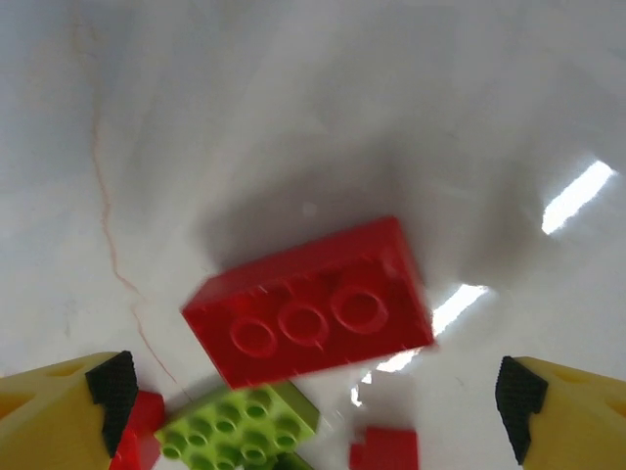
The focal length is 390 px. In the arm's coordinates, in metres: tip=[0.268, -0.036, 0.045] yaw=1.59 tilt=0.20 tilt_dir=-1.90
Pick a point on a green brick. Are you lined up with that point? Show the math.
Green brick: at (245, 426)
Going straight down, the gripper lands at: (324, 343)
Offset right in the picture ≈ -0.031 m
Offset up in the picture ≈ -0.052 m
Picture right, in the arm's axes = (cos(yaw), sin(yaw)) = (cos(1.59), sin(1.59)) = (-0.019, 1.000)
Picture up, in the arm's axes = (-sin(yaw), cos(yaw)) = (-1.000, -0.019)
Move = offset right × picture right + offset up × picture up = -0.031 × (-0.019, 1.000) + (-0.052) × (-1.000, -0.019) = (0.053, -0.030) m
Goal = tip + move = (0.268, -0.036) + (0.053, -0.030) = (0.321, -0.066) m
Distance to move = √(0.053² + (-0.030)²) = 0.061 m
Lined up (within 0.02 m)? 0.061 ≥ 0.02, so no
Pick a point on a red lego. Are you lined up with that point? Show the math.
Red lego: at (334, 301)
Going straight down, the gripper lands at: (324, 343)
Offset right in the picture ≈ 0.002 m
Offset up in the picture ≈ 0.015 m
Picture right, in the arm's axes = (cos(yaw), sin(yaw)) = (cos(1.59), sin(1.59)) = (-0.019, 1.000)
Picture up, in the arm's axes = (-sin(yaw), cos(yaw)) = (-1.000, -0.019)
Move = offset right × picture right + offset up × picture up = 0.002 × (-0.019, 1.000) + 0.015 × (-1.000, -0.019) = (-0.015, 0.002) m
Goal = tip + move = (0.268, -0.036) + (-0.015, 0.002) = (0.253, -0.034) m
Distance to move = √((-0.015)² + 0.002²) = 0.015 m
Lined up (within 0.02 m)? 0.015 < 0.02, so yes
